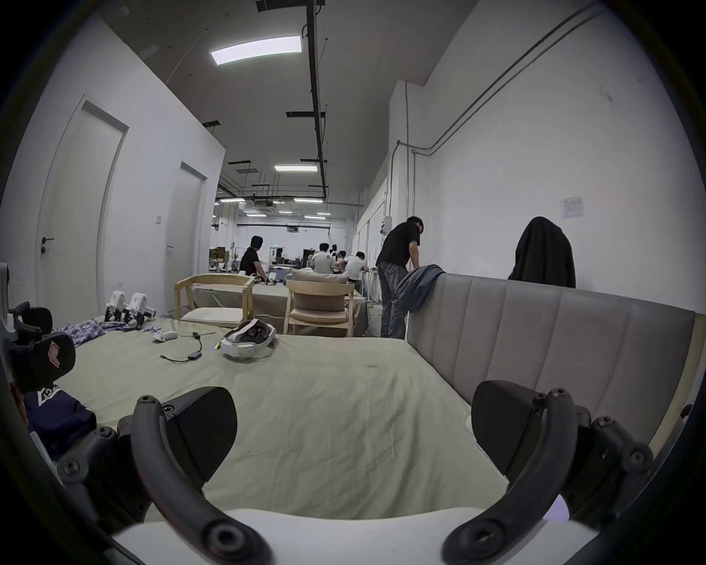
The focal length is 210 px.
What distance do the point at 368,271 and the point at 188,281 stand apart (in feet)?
14.025

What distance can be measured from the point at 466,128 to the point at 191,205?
4476 mm

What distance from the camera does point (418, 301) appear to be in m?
0.866

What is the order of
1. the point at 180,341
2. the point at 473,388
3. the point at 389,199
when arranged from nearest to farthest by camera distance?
the point at 473,388 < the point at 180,341 < the point at 389,199

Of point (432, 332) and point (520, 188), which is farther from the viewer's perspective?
point (520, 188)

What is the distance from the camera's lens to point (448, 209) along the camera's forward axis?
294.9 cm

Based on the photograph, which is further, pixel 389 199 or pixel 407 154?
pixel 389 199

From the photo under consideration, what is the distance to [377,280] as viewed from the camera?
4811mm

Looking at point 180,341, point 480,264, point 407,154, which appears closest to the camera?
point 180,341

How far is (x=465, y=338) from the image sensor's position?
0.569 m

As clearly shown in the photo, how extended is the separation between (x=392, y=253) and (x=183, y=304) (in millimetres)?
3360

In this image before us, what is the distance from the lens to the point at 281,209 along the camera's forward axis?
21.995 ft

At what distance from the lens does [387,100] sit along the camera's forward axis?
3.862m

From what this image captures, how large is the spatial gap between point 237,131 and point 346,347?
7.162 m

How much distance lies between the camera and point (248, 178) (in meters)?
6.749

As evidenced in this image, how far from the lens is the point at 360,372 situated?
0.703 metres

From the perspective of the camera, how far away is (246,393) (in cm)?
49.1

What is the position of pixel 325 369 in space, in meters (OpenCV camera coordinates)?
(-0.099, 0.308, 0.702)

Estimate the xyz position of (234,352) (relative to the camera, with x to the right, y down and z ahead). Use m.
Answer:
(-0.439, 0.257, 0.666)

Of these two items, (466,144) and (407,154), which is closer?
(466,144)

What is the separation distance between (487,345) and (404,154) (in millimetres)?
4103

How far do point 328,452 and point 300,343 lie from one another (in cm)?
62.4

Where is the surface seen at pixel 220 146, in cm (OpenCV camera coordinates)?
(-256.6, -263.9, 295.1)
